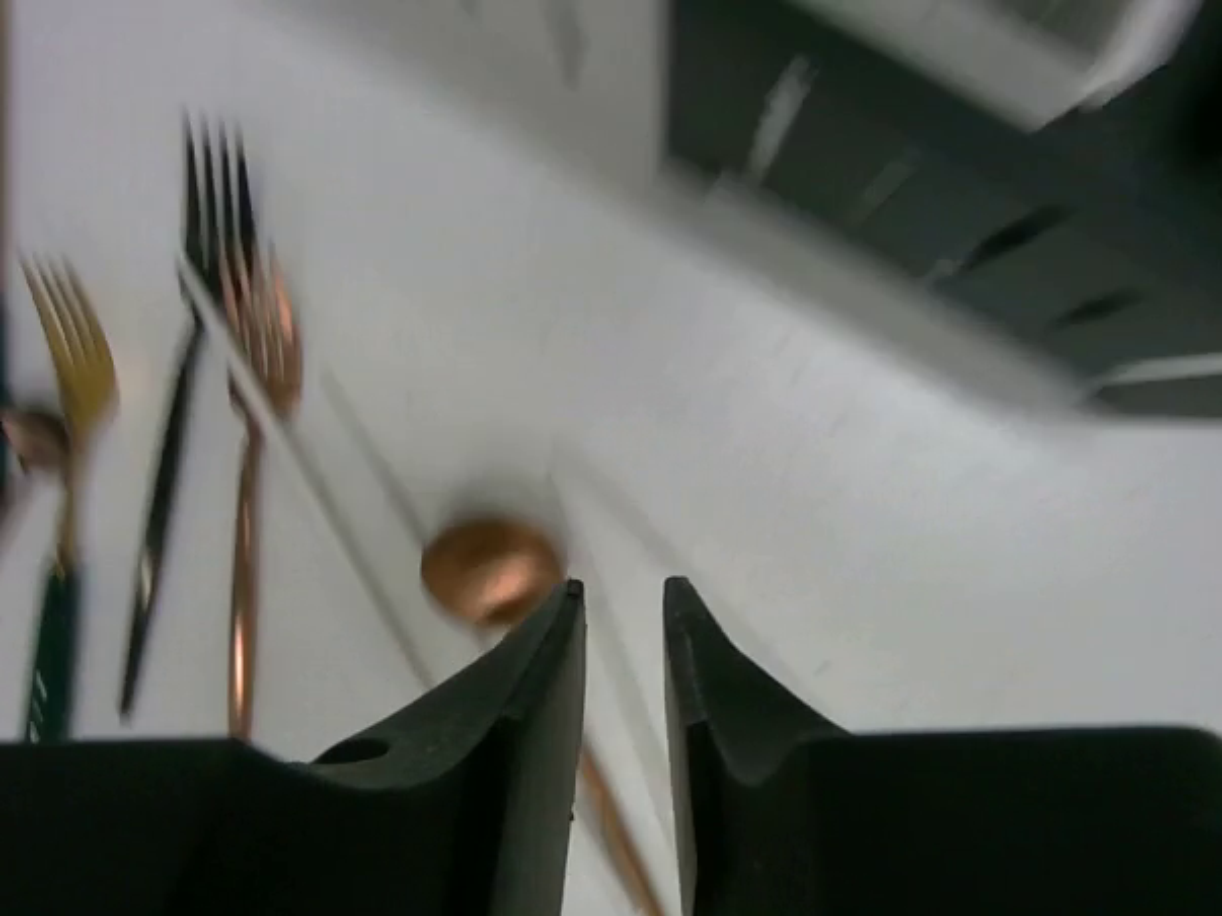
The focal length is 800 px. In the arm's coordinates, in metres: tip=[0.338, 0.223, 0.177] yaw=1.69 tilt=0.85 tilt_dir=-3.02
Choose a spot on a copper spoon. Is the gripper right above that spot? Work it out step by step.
Copper spoon: at (489, 566)
Spot straight below the gripper: (642, 535)
Gap right in the picture ~ -0.051 m
Gap up in the picture ~ -0.009 m
Picture right, in the arm's axes = (cos(yaw), sin(yaw)) = (cos(1.69), sin(1.69)) = (-0.119, 0.993)
Picture up, in the arm's axes = (-sin(yaw), cos(yaw)) = (-0.993, -0.119)
Move = gap right * picture right + gap up * picture up = -0.051 * (-0.119, 0.993) + (-0.009) * (-0.993, -0.119) = (0.015, -0.050) m
New position = tip + move = (0.338, 0.223) + (0.015, -0.050) = (0.353, 0.173) m
Distance to move = sqrt(0.015**2 + (-0.050)**2) = 0.052 m
Lined up (within 0.02 m)? 0.052 >= 0.02, so no
